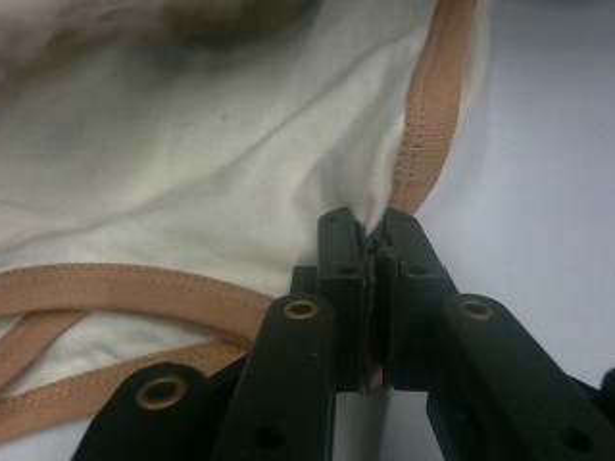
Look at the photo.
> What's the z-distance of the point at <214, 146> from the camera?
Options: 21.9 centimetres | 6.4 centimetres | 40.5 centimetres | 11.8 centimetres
11.8 centimetres
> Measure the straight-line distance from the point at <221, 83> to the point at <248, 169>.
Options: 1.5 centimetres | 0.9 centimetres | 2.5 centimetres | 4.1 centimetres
4.1 centimetres
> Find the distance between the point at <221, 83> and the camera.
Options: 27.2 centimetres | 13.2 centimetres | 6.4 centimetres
13.2 centimetres
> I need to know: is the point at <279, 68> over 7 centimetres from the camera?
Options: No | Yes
Yes
